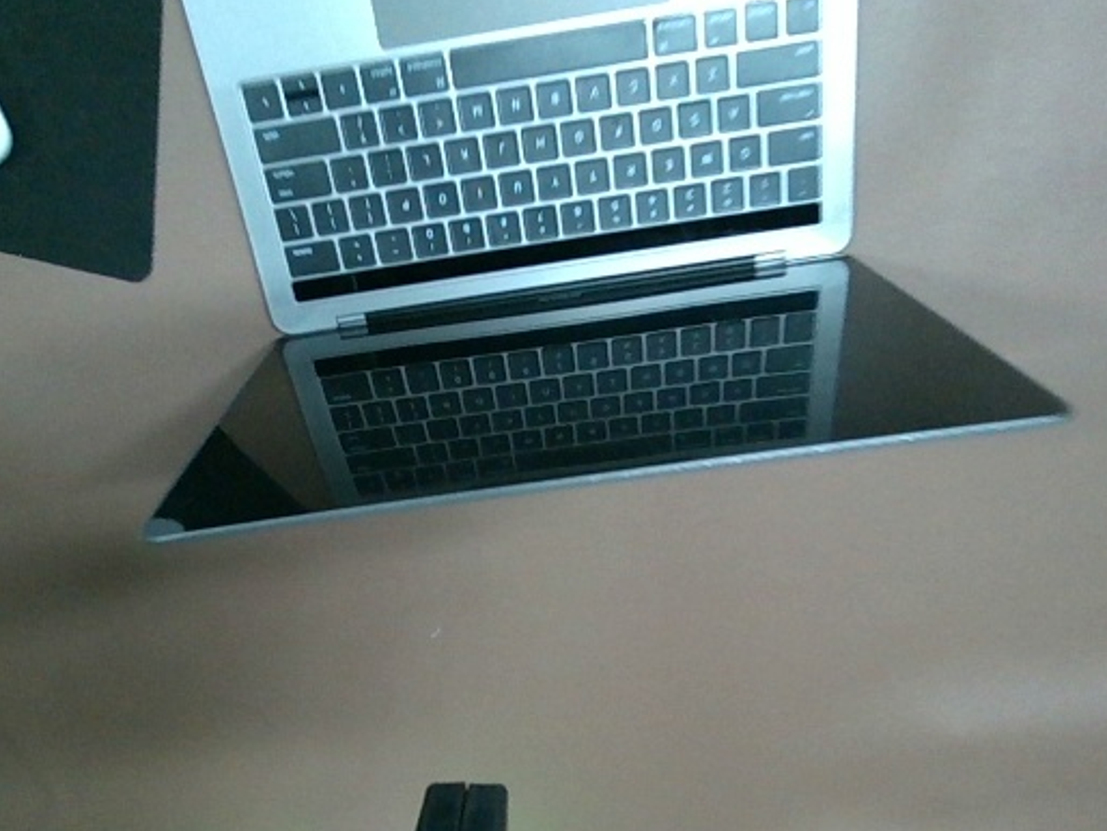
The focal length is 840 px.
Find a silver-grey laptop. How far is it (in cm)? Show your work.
Pixel: (449, 153)
Endpoints: (231, 163), (851, 163)
Apparent size = 851 - 231 = 620 px
Physical size ≈ 30.4 cm
Distance = focal length × physical size / apparent size = 840 × 30.4 / 620 = 41.2 cm
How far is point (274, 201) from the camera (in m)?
0.413
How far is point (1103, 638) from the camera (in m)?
0.543
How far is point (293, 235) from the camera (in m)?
0.420
